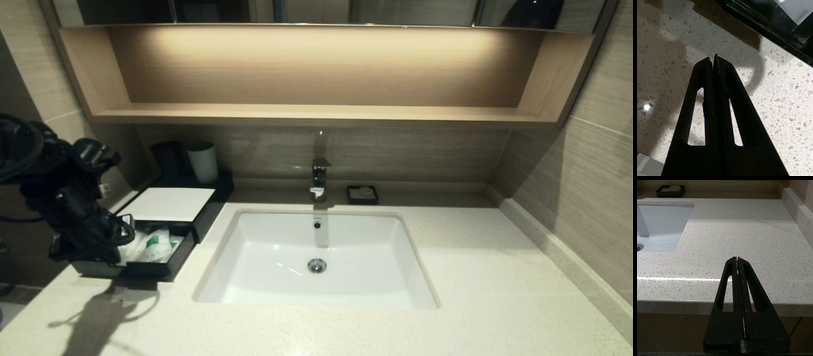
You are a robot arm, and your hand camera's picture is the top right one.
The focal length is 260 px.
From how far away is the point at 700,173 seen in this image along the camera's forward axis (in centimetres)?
7.3

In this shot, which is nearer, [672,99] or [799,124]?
[672,99]

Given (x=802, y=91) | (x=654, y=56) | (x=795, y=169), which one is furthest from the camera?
(x=795, y=169)

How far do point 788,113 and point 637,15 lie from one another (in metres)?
0.16

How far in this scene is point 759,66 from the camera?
0.23 meters

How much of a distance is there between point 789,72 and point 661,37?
0.12m

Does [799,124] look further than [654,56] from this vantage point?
Yes

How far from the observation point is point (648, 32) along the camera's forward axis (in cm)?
20.0

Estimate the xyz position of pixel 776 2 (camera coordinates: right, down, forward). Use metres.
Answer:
(0.034, -0.058, 0.177)

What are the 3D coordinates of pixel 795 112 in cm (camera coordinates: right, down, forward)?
(6.6, 2.3, 25.4)

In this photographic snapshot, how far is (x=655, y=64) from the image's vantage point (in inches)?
8.37

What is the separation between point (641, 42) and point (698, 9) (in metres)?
0.05

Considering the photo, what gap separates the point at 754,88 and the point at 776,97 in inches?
0.92

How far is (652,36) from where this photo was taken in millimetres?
202

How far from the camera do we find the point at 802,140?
27.2cm

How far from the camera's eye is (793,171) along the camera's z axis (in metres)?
0.29

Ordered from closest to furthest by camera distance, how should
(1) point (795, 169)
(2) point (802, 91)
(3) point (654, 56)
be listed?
(3) point (654, 56), (2) point (802, 91), (1) point (795, 169)

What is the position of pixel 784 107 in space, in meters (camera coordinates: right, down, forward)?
(0.055, 0.018, 0.250)

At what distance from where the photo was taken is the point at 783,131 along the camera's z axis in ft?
0.86

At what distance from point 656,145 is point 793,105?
0.14 m

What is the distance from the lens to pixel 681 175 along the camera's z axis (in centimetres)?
7.2

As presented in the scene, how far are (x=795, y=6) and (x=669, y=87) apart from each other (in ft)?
0.39

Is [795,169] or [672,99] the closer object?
[672,99]
